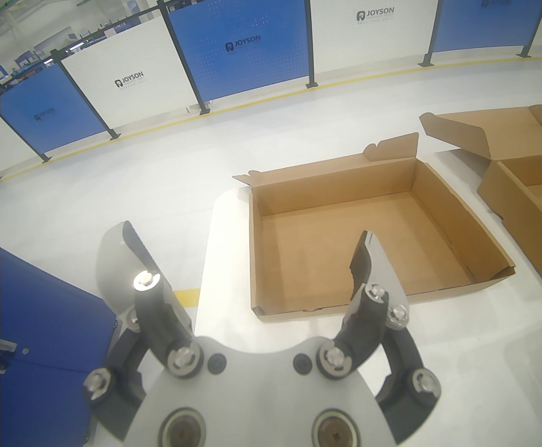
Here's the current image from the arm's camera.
camera-nearest of point column 140, row 189 and point column 177, row 143 = point column 140, row 189
sensor-to-point column 295, row 30 distance (meters) = 2.11
point column 471, row 81 observed depth (meters) = 1.97
point column 275, row 147 camera range (meters) = 1.85
point column 75, row 94 camera distance (meters) = 2.43
